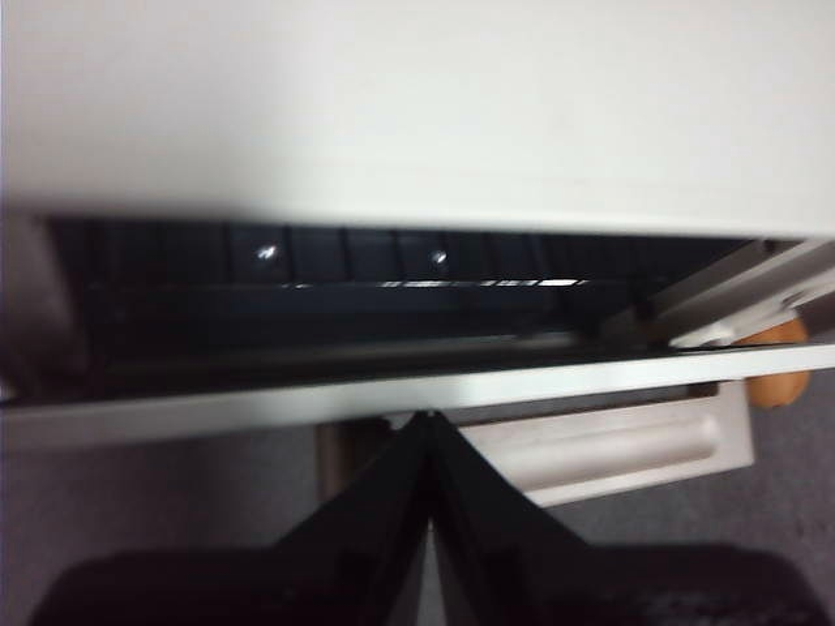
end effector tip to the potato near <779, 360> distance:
6.0 inches
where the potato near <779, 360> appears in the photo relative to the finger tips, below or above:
above
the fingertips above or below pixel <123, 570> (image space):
above
